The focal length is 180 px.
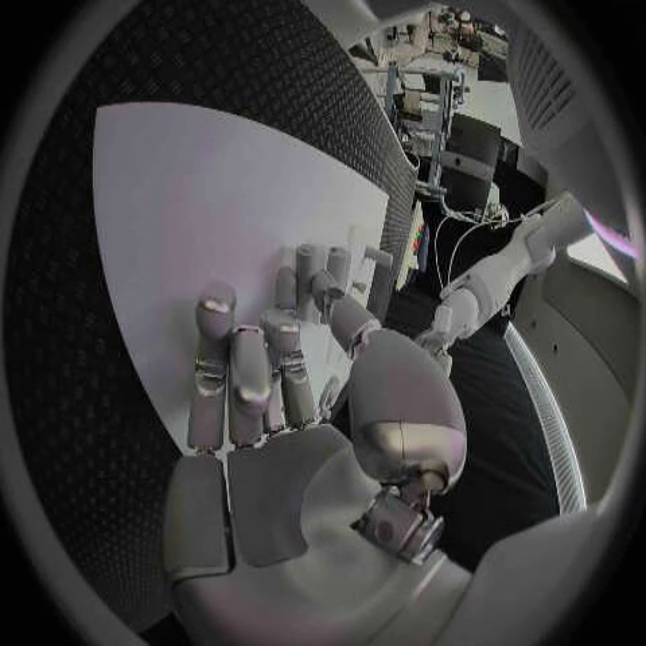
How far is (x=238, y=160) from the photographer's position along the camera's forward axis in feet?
0.262

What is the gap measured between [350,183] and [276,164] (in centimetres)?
10.9

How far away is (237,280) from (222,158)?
0.197 ft

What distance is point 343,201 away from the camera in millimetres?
180

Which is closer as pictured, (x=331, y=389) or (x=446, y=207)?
(x=331, y=389)

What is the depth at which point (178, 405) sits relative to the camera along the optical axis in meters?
0.093

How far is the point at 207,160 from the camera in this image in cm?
6.7

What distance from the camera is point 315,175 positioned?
0.133 metres

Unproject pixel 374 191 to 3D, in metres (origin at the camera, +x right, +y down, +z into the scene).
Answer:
(0.086, -0.161, 0.242)

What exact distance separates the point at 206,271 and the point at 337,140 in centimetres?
15.3

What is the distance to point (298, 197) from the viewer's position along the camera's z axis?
0.415 ft

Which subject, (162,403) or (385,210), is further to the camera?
(385,210)

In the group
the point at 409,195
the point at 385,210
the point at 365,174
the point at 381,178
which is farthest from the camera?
the point at 409,195

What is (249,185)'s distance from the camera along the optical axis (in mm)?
92

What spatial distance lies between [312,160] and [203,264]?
106mm

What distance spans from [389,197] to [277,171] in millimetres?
290

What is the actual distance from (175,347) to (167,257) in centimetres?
4.1

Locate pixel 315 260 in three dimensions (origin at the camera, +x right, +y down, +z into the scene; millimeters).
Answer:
(-2, -40, 143)

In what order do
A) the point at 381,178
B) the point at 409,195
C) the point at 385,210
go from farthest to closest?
the point at 409,195 → the point at 385,210 → the point at 381,178

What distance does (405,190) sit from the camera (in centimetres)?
40.0

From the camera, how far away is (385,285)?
1.636ft

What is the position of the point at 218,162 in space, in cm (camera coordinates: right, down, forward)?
(-5.2, -6.7, 7.1)
